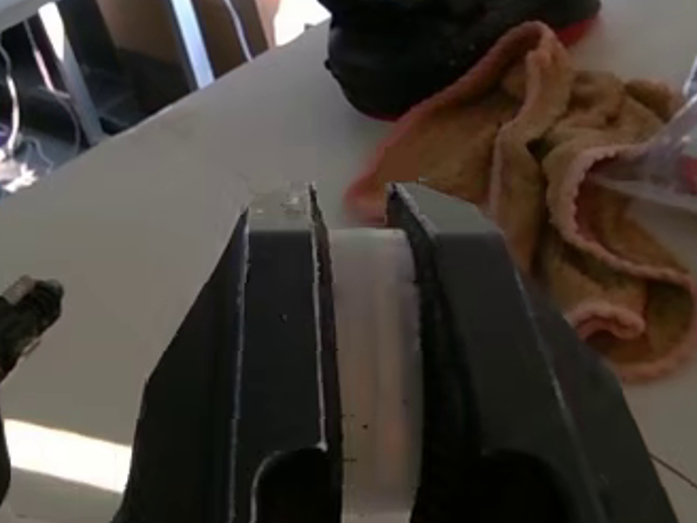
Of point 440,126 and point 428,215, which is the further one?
point 440,126

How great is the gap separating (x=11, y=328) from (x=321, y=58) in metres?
0.575

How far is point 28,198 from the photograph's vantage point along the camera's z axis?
25.33 inches

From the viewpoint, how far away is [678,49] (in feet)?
1.966

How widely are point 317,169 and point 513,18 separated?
173 millimetres

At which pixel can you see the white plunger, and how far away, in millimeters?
[377, 349], 77 millimeters

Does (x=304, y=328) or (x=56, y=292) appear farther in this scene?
(x=56, y=292)

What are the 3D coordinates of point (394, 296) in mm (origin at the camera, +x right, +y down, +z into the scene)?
(4, 3, 80)

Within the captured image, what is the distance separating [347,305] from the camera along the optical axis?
0.260 ft

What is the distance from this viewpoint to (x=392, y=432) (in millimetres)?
76

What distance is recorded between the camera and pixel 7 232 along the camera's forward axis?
24.32 inches

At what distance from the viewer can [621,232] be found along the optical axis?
455 mm

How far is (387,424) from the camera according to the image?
76 mm

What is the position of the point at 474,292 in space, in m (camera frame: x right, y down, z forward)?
(0.011, 0.003, 0.076)

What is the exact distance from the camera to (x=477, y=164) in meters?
0.515

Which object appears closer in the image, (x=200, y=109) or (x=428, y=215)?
(x=428, y=215)

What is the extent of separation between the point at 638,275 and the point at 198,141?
36.0 cm

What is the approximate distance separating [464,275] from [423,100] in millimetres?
510
